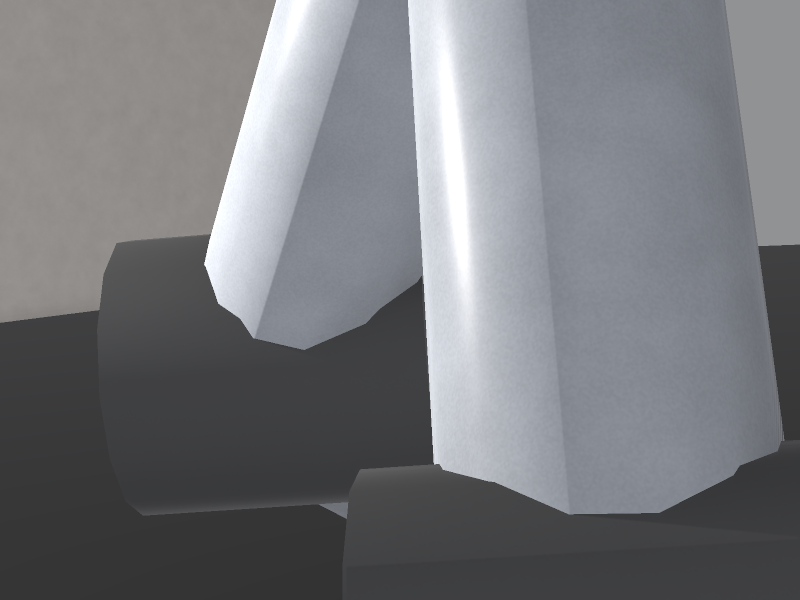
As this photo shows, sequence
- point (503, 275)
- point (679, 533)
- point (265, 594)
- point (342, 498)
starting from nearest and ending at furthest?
point (679, 533), point (503, 275), point (342, 498), point (265, 594)

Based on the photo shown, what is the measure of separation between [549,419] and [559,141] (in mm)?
57

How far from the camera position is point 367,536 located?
10.50 inches

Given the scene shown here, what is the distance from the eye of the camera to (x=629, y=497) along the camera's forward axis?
0.265m

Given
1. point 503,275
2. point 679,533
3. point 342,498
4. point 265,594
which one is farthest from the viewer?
point 265,594

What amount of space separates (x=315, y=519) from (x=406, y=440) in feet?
2.343

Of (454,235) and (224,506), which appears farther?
(224,506)

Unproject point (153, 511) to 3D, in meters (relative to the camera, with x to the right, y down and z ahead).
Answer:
(-0.083, 0.071, 0.487)

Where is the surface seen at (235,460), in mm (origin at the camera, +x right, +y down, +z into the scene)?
(-52, 51, 458)

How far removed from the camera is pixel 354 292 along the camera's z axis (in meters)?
0.439

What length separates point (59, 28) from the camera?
4.149 metres

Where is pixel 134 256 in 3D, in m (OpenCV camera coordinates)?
(-0.087, -0.014, 0.475)

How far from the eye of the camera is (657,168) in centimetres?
28.8

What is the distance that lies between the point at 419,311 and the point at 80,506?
0.902 meters

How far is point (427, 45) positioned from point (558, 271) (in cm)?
6.9

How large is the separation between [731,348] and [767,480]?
0.028m

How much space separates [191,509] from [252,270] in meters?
0.095

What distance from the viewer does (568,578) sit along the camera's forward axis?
0.835ft

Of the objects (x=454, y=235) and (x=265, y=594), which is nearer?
(x=454, y=235)

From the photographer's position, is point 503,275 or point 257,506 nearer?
point 503,275

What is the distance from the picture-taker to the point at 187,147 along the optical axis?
4.452 metres

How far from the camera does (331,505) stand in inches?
20.24

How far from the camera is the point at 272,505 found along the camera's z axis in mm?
486
